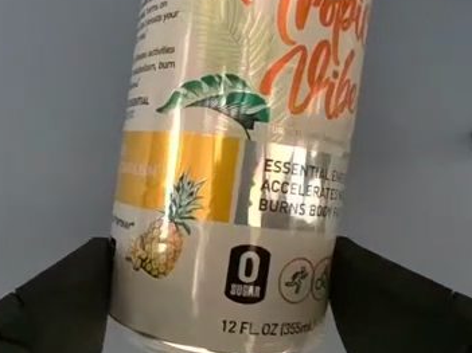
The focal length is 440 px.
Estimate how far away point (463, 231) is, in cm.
17.0
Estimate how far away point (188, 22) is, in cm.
8.6
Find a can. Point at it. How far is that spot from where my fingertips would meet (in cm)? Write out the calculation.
Where the fingertips would meet: at (219, 259), depth ≈ 11.0 cm
Can: at (236, 138), depth ≈ 8.4 cm
Forward = object depth − fingertip depth = 8.4 − 11.0 = -2.6 cm
Right of the fingertips ≈ 0.1 cm
Down from the fingertips ≈ -2.7 cm
Total distance = √(forward² + right² + down²) = √((-2.6)² + 0.1² + (-2.7)²) = 3.7 cm
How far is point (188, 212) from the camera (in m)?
0.085
